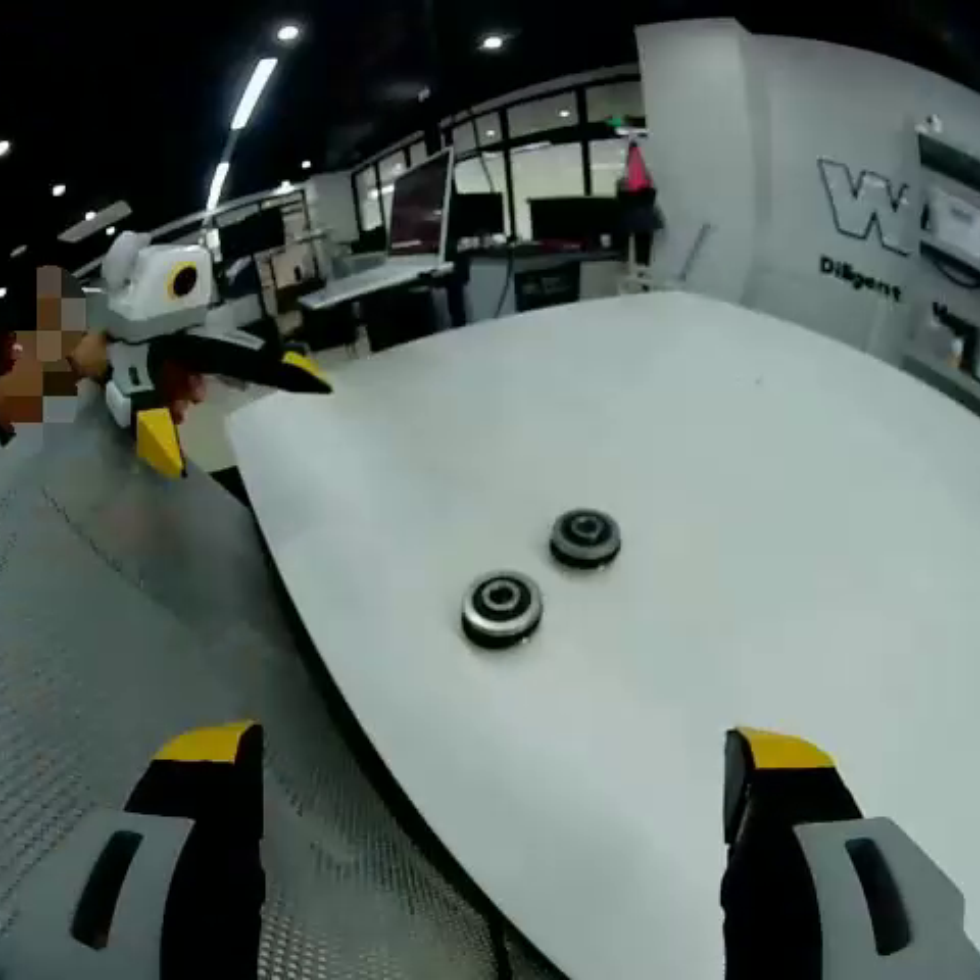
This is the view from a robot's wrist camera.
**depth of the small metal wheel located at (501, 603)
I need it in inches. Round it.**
about 9 inches

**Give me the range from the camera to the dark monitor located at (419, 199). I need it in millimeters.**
about 686 millimeters

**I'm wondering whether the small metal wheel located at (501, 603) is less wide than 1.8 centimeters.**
no

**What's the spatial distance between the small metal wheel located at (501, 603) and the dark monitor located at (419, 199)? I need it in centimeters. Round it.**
about 85 centimeters

